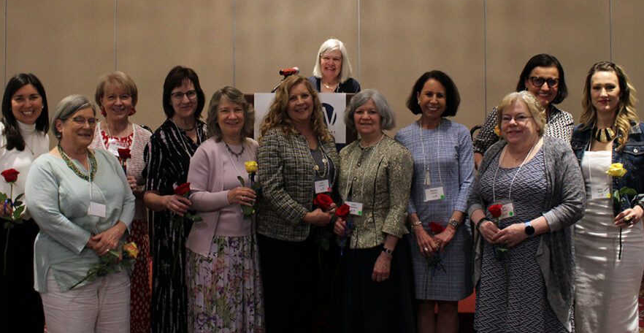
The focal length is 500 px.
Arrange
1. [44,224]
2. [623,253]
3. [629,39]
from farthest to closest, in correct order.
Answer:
1. [629,39]
2. [623,253]
3. [44,224]

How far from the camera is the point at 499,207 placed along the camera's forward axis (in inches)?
91.4

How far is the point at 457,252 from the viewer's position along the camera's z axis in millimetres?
2740

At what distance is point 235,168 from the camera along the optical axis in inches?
106

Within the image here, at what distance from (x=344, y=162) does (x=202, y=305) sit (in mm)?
1080

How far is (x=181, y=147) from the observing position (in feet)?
9.32

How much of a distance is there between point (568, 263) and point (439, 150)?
2.86 feet

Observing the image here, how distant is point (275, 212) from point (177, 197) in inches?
20.7

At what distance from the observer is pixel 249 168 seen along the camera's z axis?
2567 mm

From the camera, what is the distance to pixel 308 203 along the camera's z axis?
2691 mm

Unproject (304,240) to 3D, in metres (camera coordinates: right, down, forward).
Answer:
(-0.09, 0.40, 2.72)

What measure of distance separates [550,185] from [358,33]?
4229 millimetres

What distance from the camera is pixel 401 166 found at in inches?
105

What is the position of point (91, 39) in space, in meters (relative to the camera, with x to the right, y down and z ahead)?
(-2.98, -1.65, 6.48)

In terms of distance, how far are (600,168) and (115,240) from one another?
2529mm

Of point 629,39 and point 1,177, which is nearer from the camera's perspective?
point 1,177

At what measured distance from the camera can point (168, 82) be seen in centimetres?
291

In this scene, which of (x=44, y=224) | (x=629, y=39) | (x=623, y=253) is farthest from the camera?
(x=629, y=39)

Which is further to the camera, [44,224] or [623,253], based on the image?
[623,253]

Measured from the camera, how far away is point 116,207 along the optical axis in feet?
8.01

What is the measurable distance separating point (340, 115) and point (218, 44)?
3.79 m

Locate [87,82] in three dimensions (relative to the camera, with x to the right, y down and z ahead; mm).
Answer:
(-3052, -1089, 6516)

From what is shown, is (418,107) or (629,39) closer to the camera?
(418,107)
